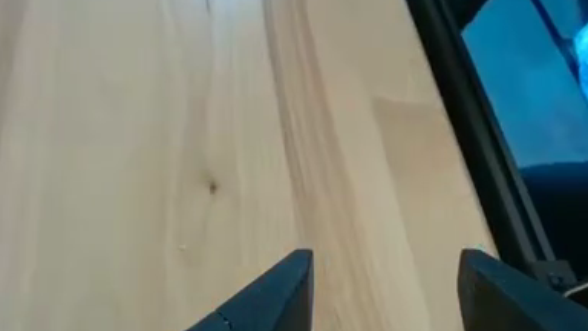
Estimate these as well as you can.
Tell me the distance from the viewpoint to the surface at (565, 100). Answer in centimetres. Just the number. 195.6
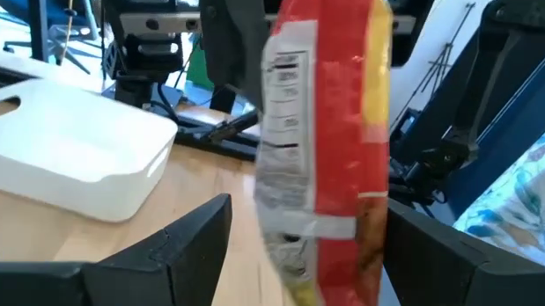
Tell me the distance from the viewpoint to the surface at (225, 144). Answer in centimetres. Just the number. 52.3
